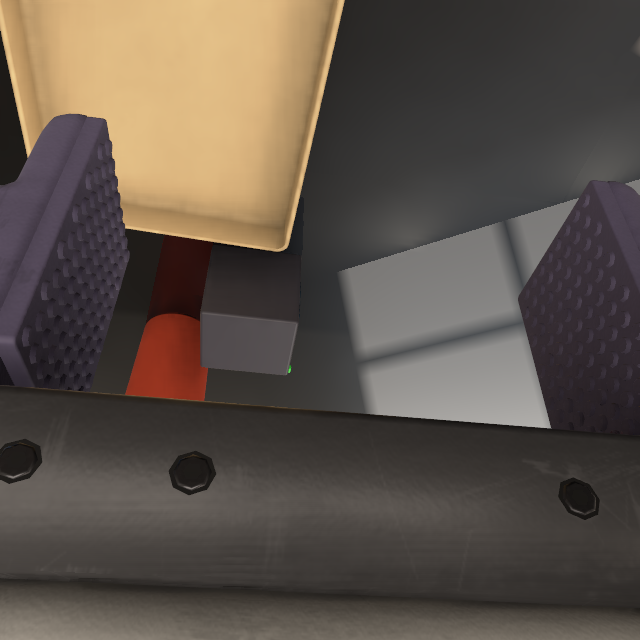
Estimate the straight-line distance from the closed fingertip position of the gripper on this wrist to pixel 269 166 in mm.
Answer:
236

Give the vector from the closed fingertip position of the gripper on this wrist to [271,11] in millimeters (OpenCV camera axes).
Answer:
(-28, -126, 153)

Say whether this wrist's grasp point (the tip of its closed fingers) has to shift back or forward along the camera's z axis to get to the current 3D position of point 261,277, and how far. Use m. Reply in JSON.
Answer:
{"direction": "forward", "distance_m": 0.263}

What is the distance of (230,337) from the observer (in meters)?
0.39

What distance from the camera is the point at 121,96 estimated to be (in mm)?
318

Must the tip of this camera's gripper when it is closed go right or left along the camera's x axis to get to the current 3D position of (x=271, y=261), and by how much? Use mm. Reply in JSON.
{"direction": "left", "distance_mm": 38}

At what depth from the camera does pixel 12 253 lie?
8.5cm

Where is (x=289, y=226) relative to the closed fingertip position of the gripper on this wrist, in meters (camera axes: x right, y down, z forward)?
(-0.023, -0.035, 0.229)

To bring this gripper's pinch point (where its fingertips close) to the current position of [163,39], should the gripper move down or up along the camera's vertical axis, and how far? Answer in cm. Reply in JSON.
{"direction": "up", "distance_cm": 11.8}

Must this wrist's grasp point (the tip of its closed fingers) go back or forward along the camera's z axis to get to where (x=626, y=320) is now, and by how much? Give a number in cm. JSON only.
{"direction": "back", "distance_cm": 2.7}

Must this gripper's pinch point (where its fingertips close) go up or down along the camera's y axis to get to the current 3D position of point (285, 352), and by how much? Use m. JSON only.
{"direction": "down", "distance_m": 0.044}

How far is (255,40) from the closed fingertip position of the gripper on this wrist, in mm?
205

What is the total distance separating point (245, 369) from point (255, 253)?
0.08m

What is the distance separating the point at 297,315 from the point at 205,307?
5.8 centimetres

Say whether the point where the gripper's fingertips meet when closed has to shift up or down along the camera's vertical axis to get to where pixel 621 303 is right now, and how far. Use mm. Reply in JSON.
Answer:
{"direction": "down", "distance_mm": 19}

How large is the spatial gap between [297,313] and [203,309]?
59 mm

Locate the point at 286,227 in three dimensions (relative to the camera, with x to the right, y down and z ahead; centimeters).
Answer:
(-2.1, -5.8, 36.9)

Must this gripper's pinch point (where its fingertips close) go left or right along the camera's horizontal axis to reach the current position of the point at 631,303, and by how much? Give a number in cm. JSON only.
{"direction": "right", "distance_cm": 4.9}

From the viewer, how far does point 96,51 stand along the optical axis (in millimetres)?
298

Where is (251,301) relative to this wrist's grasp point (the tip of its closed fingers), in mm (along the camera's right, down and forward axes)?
(-49, 10, 249)
